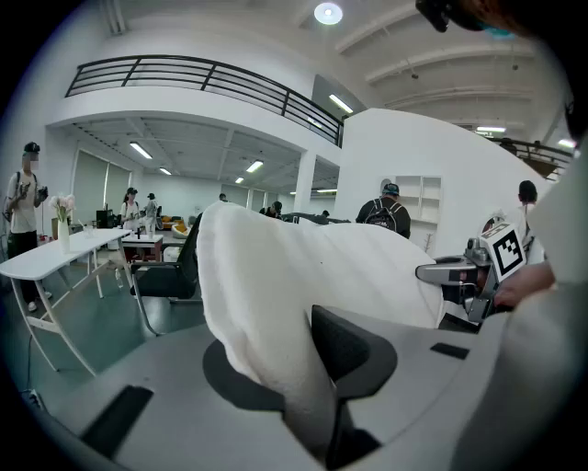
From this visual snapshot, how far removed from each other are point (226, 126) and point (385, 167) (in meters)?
2.688

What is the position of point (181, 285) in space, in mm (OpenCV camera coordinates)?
(-745, 318, 729)

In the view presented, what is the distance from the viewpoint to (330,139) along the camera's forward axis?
2.804 m

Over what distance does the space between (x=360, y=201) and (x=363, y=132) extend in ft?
4.997

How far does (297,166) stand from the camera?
364.0 centimetres

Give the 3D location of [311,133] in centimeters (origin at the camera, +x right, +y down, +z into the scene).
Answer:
(31.5, -199.9, 231.7)

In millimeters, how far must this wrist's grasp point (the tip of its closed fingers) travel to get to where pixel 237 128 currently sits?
2632

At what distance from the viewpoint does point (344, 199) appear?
2.713 m

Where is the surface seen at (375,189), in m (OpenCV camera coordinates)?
(1.374, -0.828, 2.135)

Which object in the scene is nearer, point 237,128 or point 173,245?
point 173,245

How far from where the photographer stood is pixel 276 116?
1.903 m

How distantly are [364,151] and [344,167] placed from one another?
0.552 meters

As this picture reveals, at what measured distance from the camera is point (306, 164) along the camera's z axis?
8.061 ft

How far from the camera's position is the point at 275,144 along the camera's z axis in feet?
8.888

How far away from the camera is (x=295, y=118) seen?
89.95 inches

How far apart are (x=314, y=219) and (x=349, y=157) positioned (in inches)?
72.39

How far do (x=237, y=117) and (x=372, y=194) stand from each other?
2.536 meters

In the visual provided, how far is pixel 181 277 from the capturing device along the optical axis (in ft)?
2.363

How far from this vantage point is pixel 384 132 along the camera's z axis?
1898 mm

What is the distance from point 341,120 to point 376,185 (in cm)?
225.2

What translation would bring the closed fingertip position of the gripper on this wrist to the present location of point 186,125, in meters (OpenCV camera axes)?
(-2.129, -2.213, 1.717)
